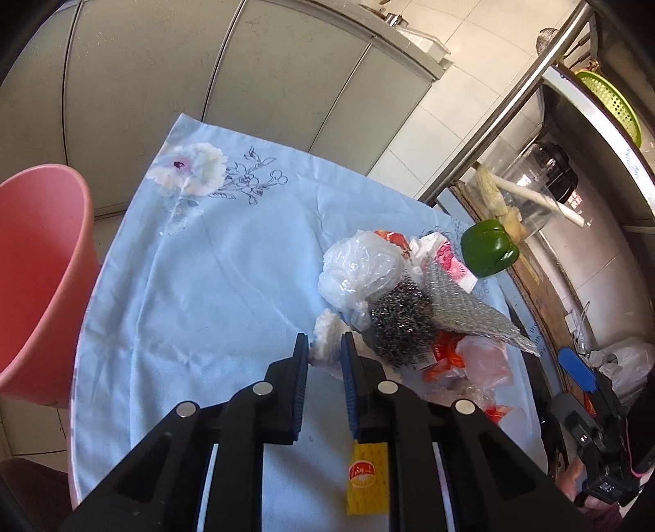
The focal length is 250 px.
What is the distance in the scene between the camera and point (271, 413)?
70 millimetres

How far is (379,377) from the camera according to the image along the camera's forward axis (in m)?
0.089

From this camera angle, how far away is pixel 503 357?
0.157 meters

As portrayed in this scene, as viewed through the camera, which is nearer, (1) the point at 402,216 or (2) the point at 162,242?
(2) the point at 162,242

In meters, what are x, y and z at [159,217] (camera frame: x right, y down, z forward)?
(-0.127, -0.046, 0.159)

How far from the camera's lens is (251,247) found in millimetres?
191

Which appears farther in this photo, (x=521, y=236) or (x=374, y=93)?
(x=374, y=93)

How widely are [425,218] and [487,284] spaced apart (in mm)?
160

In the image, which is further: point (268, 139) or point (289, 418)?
point (268, 139)

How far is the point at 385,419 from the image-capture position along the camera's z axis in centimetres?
6.8

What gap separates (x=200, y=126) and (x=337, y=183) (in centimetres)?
17.9

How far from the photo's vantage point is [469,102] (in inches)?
25.34

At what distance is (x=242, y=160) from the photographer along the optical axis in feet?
0.770

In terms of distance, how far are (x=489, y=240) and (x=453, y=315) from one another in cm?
24.0

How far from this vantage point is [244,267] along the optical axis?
179mm

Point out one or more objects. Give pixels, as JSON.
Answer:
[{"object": "yellow net sleeve", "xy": [366, 479]}, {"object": "crumpled clear bag", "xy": [360, 268]}]

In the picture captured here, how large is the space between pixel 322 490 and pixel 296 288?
0.144 meters

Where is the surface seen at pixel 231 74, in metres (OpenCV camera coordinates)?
(-0.232, -0.500, 0.437)
